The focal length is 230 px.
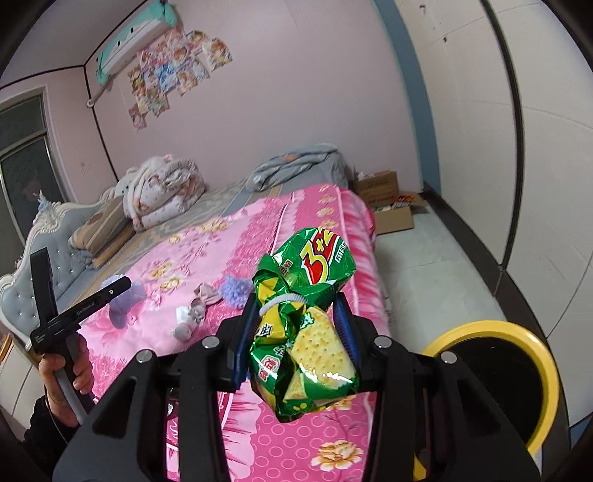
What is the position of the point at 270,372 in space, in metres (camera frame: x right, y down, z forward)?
(-0.010, 0.048, 0.073)

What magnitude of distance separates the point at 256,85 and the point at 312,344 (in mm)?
1819

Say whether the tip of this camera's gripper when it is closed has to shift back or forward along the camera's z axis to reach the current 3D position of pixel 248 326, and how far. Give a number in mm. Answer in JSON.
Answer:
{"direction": "back", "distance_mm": 42}

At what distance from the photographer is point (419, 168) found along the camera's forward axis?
5.118ft

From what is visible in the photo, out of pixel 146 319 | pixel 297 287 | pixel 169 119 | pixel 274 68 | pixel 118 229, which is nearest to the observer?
pixel 297 287

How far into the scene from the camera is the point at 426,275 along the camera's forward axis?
1.052 m

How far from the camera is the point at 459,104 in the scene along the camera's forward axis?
68.5 centimetres

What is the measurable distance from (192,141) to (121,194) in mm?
868

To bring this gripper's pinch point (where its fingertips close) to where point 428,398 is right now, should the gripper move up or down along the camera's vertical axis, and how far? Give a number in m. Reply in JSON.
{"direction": "down", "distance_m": 0.019}

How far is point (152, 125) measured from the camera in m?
1.631

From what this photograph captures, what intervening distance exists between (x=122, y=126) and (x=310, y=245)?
267.2cm

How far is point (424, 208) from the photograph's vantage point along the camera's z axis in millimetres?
1575

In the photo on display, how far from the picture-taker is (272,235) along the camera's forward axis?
62.9 cm

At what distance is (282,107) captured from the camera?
1.486 m

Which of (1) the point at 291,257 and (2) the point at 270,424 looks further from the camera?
(2) the point at 270,424

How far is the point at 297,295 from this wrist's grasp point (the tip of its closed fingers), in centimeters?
3.1

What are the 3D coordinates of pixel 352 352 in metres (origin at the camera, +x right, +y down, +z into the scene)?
(0.020, 0.042, 0.076)

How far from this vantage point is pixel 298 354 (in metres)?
0.076

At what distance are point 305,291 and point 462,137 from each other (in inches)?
44.85

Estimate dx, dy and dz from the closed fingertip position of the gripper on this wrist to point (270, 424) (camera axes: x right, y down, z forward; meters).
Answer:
(-0.034, 0.179, 0.073)

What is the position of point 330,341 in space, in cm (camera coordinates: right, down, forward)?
(1.3, 3.8, 8.0)

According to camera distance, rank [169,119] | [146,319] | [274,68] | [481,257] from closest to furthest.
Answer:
[146,319]
[481,257]
[274,68]
[169,119]

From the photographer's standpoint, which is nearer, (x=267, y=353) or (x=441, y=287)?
(x=267, y=353)

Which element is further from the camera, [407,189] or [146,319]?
[407,189]

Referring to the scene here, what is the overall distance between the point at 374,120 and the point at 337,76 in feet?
1.393

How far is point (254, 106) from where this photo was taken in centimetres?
150.2

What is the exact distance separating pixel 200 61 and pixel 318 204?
1.693 m
